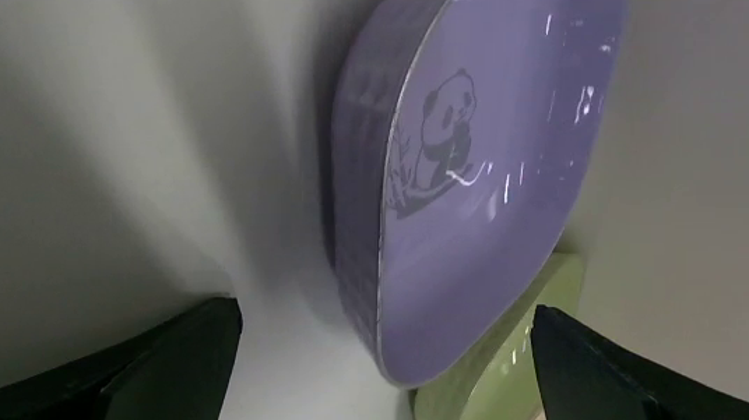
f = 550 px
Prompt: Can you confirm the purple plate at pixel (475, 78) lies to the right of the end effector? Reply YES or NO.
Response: YES

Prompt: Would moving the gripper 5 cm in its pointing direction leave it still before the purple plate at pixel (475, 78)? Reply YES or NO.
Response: YES

